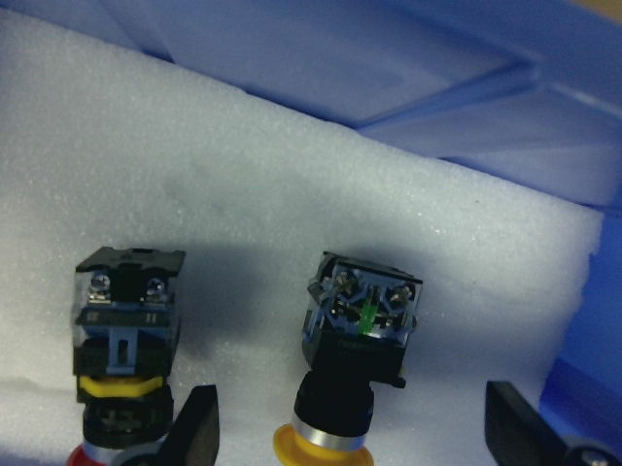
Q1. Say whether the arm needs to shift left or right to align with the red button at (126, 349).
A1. I'd say left.

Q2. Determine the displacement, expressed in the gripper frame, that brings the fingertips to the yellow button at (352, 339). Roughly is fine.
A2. Move 1 mm right, 21 mm up and 0 mm forward.

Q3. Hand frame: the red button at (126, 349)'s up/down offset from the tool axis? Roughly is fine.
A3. Moving 24 mm up aligns it.

